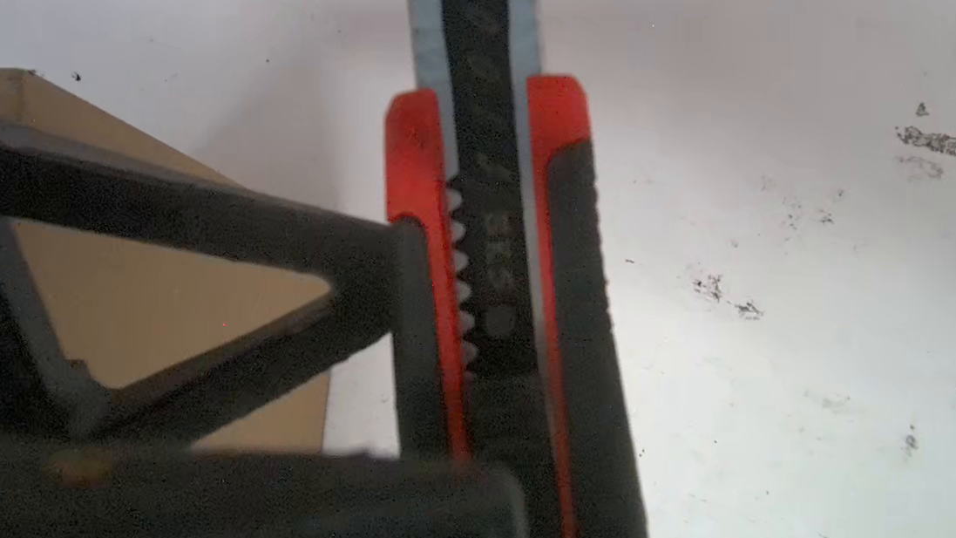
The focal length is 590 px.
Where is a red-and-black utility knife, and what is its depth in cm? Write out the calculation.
Location: (511, 397)
Endpoints: (399, 301), (602, 272)
Span in the image = √((602 − 399)² + (301 − 272)²) = 205 px
Actual span ≈ 2.8 cm
Distance = focal length × actual span / span in the image = 590 × 2.8 / 205 = 8.1 cm
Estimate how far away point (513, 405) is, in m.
0.080
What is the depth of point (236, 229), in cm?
9.0
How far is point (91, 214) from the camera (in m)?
0.084
